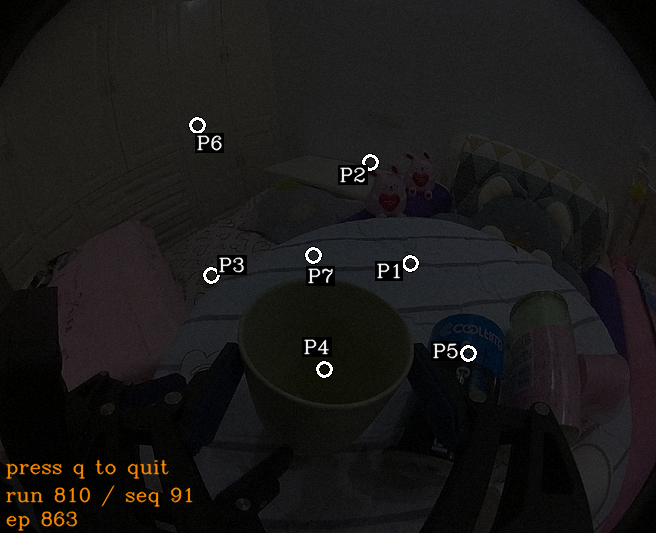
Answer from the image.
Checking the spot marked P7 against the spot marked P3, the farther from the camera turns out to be the spot marked P3.
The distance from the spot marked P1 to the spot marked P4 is 19 cm.
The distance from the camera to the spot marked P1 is 29 cm.
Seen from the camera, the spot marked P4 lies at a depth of 15 cm.
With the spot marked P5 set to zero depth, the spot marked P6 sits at 112 cm.
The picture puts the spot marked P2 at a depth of 131 cm.
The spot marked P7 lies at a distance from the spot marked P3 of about 74 cm.
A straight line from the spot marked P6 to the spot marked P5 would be 177 cm long.
